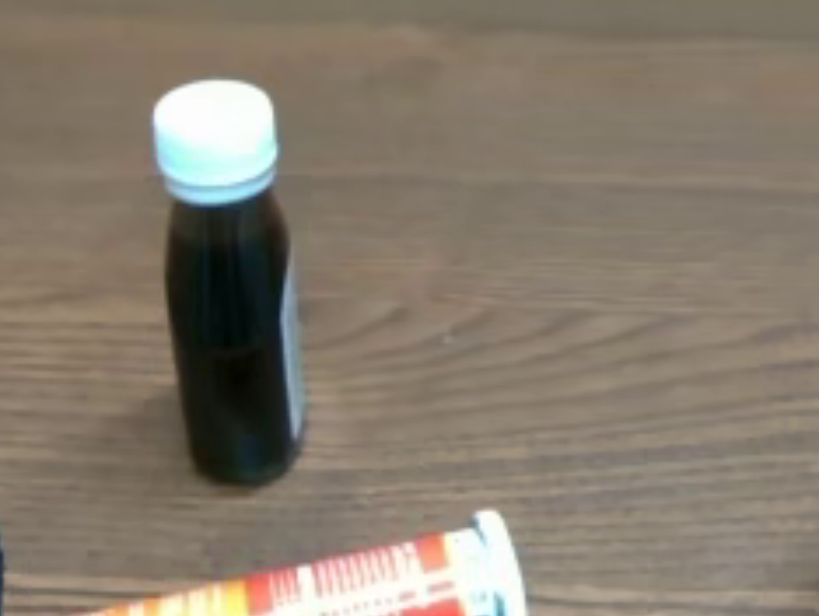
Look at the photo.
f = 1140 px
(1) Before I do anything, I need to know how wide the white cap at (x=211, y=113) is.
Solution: 0.029 m.
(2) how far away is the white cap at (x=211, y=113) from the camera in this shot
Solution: 0.285 m.
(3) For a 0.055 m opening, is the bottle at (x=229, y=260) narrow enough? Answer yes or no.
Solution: Yes.
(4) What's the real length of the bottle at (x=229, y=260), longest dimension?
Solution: 0.116 m.
